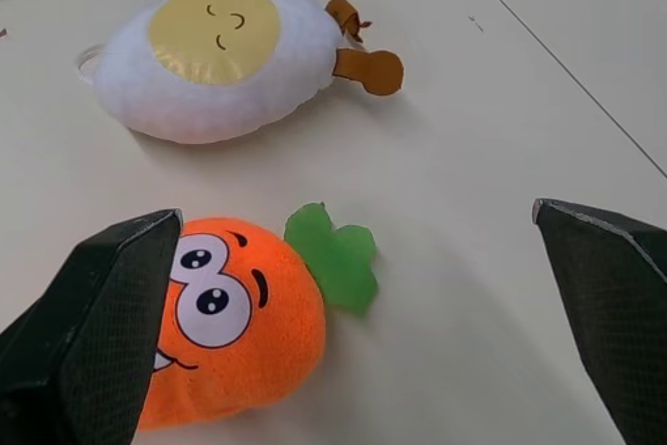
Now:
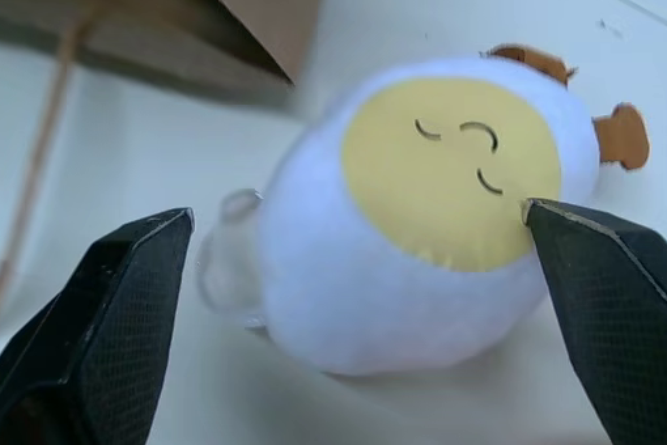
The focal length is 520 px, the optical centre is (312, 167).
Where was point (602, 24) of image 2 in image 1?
[471, 19]
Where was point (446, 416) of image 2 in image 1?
[173, 194]
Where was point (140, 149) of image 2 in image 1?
out of view
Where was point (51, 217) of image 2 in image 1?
[26, 18]
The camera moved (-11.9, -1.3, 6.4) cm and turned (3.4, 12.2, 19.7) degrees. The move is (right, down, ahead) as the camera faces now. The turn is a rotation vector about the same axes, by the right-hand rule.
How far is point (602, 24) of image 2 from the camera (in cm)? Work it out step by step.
In image 1: (471, 19)
Lens distortion: small
With the camera's turn undone = (471, 19) rotated by (-3.4, -12.2, -19.7) degrees = (306, 31)
Parallax in x = 306 - 602 = -296 px
Pixels from centre = 306 - 312 = -6 px
Depth = (focal length · move right - pixels from centre · move ahead) / parallax = (520 · (-11.9) - (-6) · 6.4) / (-296) = (-6188 - (-38.4)) / (-296) = -6149.6 / (-296) = 20.8 cm
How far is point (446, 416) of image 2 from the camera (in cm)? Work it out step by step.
In image 1: (173, 194)
Lens distortion: small
With the camera's turn undone = (173, 194) rotated by (-3.4, -12.2, -19.7) degrees = (71, 298)
Parallax in x = 71 - 446 = -375 px
Pixels from centre = 71 - 312 = -241 px
Depth = (focal length · move right - pixels from centre · move ahead) / parallax = (520 · (-11.9) - (-241) · 6.4) / (-375) = (-6188 - (-1542.4)) / (-375) = -4645.6 / (-375) = 12.4 cm
